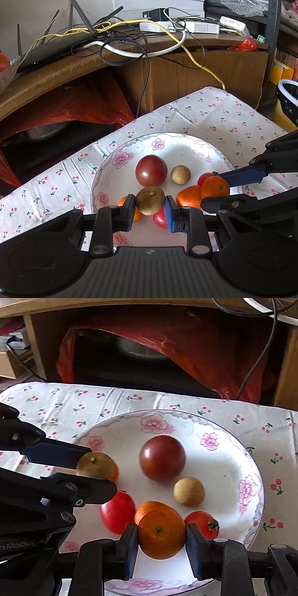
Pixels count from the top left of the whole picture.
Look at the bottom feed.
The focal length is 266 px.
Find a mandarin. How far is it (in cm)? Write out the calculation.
Position in the image: (162, 533)
Endpoints: (161, 508), (161, 559)
Size in pixels = 559 - 508 = 51 px
Real size ~ 2.8 cm
Distance = focal length * real size / size in pixels = 266 * 2.8 / 51 = 14.6 cm
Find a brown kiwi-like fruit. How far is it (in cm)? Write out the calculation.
Position in the image: (94, 465)
Endpoints: (79, 461), (118, 469)
Size in pixels = sqrt((118 - 79)**2 + (469 - 461)**2) = 40 px
Real size ~ 2.8 cm
Distance = focal length * real size / size in pixels = 266 * 2.8 / 40 = 18.6 cm
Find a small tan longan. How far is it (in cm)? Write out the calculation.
Position in the image: (189, 492)
Endpoints: (173, 492), (205, 492)
Size in pixels = 205 - 173 = 32 px
Real size ~ 2.6 cm
Distance = focal length * real size / size in pixels = 266 * 2.6 / 32 = 21.6 cm
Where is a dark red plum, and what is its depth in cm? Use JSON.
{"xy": [162, 458], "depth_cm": 22.3}
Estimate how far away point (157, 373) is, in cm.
42.2
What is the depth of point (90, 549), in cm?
9.2
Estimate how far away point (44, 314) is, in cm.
37.4
